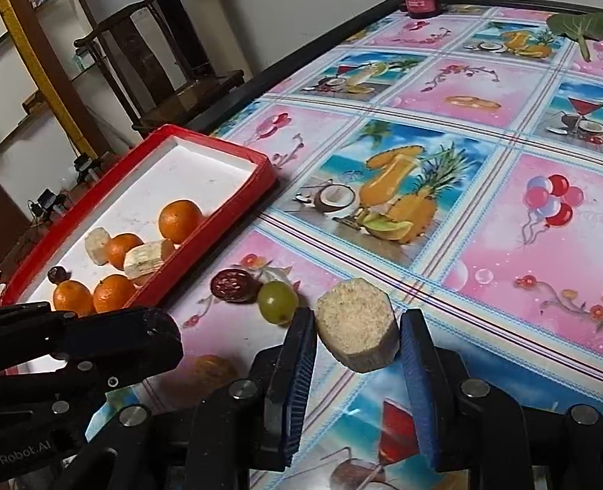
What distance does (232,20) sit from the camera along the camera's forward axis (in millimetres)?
1895

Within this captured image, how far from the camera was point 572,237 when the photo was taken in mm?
175

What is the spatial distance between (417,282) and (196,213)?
0.175 m

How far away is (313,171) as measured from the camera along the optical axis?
0.309m

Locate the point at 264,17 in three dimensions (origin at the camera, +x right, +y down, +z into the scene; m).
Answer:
(-0.242, -1.222, 1.742)

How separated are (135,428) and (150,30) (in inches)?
77.85

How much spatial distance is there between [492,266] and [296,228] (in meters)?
0.138

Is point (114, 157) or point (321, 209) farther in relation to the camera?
point (114, 157)

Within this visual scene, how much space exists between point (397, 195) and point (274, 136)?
0.569 feet

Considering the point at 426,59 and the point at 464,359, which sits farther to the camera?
the point at 426,59

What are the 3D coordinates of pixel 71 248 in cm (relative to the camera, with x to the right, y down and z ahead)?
(-26.8, 0.7, 37.0)

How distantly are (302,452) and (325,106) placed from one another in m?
0.332

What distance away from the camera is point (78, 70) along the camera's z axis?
5.242 feet

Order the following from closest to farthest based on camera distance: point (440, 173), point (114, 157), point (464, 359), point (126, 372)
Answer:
point (126, 372), point (464, 359), point (440, 173), point (114, 157)

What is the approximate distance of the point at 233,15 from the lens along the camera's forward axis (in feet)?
6.133

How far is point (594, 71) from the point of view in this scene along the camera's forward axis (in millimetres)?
264

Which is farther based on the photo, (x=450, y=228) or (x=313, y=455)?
(x=450, y=228)

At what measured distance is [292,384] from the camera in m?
0.087

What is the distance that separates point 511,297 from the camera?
172mm

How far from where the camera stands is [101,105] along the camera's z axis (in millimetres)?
1768

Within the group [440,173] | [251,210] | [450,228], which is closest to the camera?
[450,228]

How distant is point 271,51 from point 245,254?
6.516ft

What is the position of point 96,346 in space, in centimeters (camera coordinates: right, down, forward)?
(-9.2, 4.5, 14.2)
